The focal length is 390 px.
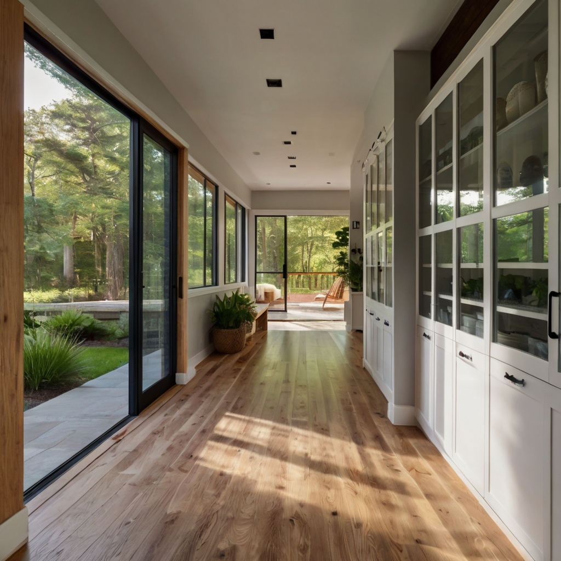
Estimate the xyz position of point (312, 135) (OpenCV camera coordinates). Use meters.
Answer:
(0.40, -1.83, 4.91)

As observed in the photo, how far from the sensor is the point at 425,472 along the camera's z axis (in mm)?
2154

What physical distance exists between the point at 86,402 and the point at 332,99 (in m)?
3.58

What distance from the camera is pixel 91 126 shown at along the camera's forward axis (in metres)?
3.46

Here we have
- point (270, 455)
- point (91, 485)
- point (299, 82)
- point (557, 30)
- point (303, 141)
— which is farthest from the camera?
point (303, 141)

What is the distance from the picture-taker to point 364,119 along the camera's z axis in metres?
4.34

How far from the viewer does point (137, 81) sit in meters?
2.90

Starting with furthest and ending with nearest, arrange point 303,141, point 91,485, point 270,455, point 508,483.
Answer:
point 303,141, point 270,455, point 91,485, point 508,483

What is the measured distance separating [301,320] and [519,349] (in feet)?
23.5

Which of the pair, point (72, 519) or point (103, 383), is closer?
point (72, 519)

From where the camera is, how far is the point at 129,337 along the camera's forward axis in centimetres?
301

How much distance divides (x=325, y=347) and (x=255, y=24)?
4134 mm

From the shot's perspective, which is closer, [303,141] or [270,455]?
[270,455]

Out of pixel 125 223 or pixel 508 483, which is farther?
pixel 125 223

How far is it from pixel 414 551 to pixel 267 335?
531 cm

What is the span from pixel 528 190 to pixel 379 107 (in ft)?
7.50

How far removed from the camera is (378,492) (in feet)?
6.40

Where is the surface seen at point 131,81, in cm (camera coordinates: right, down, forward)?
(-107, -143, 280)

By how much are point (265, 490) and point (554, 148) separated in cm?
190

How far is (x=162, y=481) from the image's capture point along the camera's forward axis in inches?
80.1

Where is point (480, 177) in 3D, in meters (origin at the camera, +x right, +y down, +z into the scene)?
(0.95, -0.49, 1.85)

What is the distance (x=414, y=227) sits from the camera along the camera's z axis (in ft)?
9.46

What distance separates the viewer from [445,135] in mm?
2305
